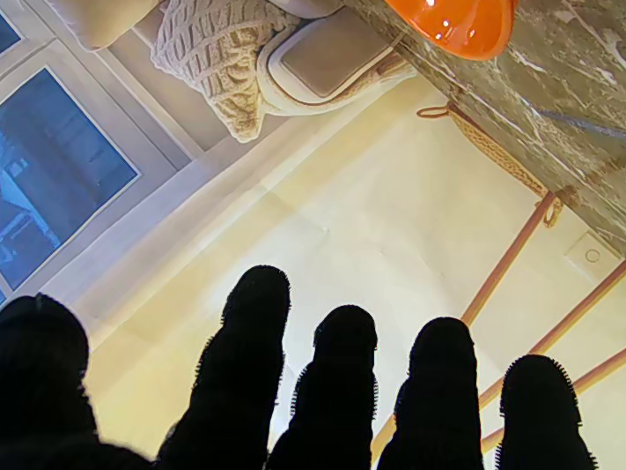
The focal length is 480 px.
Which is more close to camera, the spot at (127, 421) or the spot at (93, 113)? The spot at (127, 421).
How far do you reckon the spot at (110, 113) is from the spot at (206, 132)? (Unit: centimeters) 12.9cm.
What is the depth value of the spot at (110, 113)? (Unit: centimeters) 58.1cm.
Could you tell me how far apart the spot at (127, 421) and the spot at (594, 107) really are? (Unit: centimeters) 49.4cm.
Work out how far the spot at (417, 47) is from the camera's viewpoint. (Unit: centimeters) 47.9cm.
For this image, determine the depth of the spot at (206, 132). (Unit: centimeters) 56.3cm.
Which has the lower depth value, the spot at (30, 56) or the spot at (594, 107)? The spot at (594, 107).
